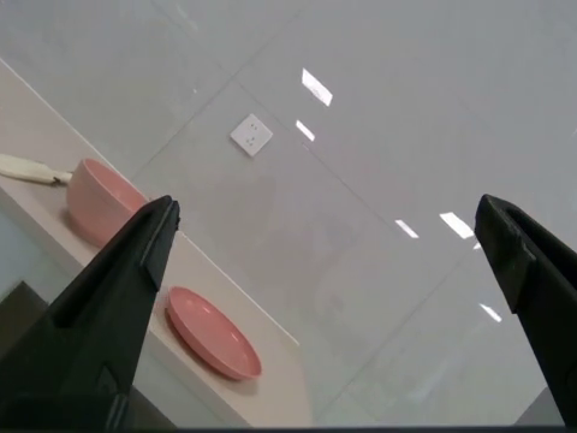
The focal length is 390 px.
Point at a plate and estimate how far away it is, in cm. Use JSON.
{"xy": [213, 334], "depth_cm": 57.8}
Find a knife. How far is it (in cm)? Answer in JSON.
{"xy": [22, 167], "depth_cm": 49.7}
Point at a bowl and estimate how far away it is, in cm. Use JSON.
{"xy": [99, 197], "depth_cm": 48.9}
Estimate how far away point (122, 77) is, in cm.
109.3
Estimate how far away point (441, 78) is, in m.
1.10
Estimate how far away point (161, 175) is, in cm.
107.5
